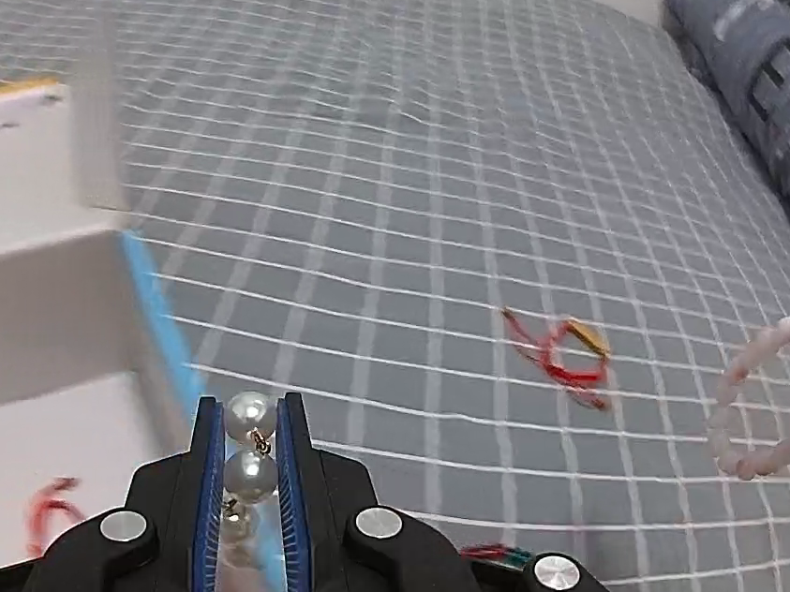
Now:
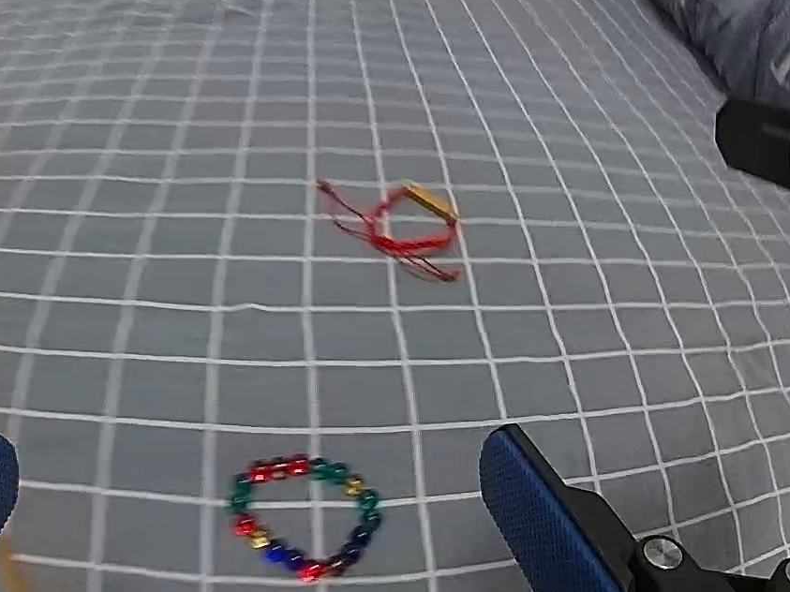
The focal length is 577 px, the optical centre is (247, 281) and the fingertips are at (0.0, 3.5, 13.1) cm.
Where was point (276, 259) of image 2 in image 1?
[476, 377]
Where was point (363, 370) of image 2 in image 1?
[543, 479]
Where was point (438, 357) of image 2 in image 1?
[596, 473]
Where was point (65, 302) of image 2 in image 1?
[299, 391]
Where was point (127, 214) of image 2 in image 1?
[345, 314]
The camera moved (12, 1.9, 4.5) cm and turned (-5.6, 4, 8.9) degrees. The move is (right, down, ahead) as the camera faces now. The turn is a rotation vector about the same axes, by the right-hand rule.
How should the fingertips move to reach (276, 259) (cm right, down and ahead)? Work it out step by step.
In image 1: (476, 377)
Lens distortion: too large to triangulate
Depth by eye ≈ 34.3 cm
Right of the camera = (x − centre x) × depth / focal length = (276 − 247) × 34.3 / 577 = 1.7 cm
Down from the camera = (y − centre y) × depth / focal length = (259 − 281) × 34.3 / 577 = -1.3 cm
Offset = (right, down, depth) − fingertips = (1.7, -1.3, 34.3) − (0.0, 3.5, 13.1) = (1.7, -4.8, 21.2) cm
Is that point where the fingertips would close? no
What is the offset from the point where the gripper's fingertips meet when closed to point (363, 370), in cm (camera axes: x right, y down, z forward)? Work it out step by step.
In image 1: (543, 479)
Lens distortion: too large to triangulate
Depth by eye ≈ 29.3 cm
Right of the camera = (x − centre x) × depth / focal length = (363 − 247) × 29.3 / 577 = 5.9 cm
Down from the camera = (y − centre y) × depth / focal length = (370 − 281) × 29.3 / 577 = 4.5 cm
Offset = (right, down, depth) − fingertips = (5.9, 4.5, 29.3) − (0.0, 3.5, 13.1) = (5.9, 1.0, 16.2) cm
Is that point where the fingertips would close? no
